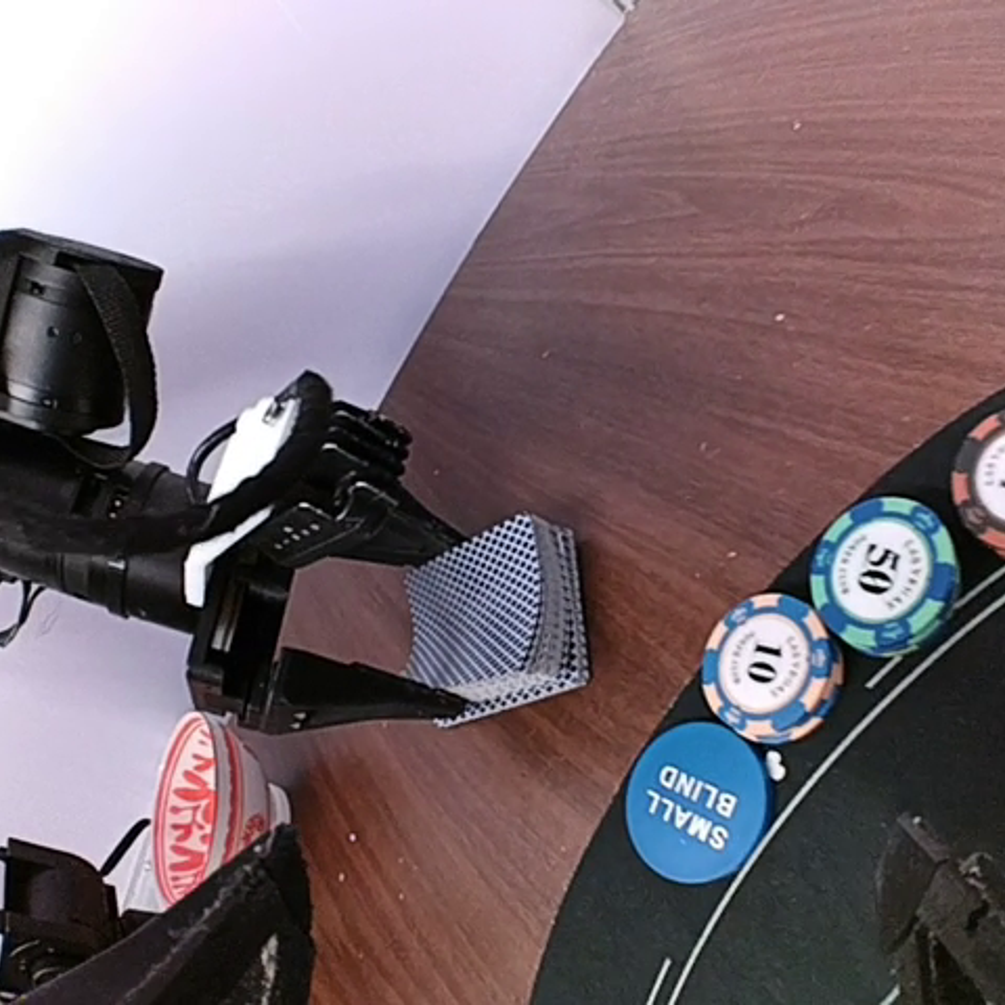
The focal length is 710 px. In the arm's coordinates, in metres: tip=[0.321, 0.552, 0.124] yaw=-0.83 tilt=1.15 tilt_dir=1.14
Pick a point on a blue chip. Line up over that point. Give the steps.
Blue chip: pixel (700, 790)
Going straight down, the gripper lands at: (861, 872)
Gap right in the image ≈ -0.045 m
Gap up in the image ≈ 0.030 m
Image right, in the arm's axes = (cos(yaw), sin(yaw)) = (cos(-0.83), sin(-0.83)) = (0.675, -0.738)
Image up, in the arm's axes = (-sin(yaw), cos(yaw)) = (0.738, 0.675)
Move = gap right · image right + gap up · image up = -0.045 · (0.675, -0.738) + 0.030 · (0.738, 0.675) = (-0.008, 0.053) m
Goal = tip + move = (0.321, 0.552) + (-0.008, 0.053) = (0.313, 0.605) m
Length of the move = √((-0.008)² + 0.053²) = 0.054 m
Lined up before moving (within 0.02 m)? 0.054 ≥ 0.02, so no
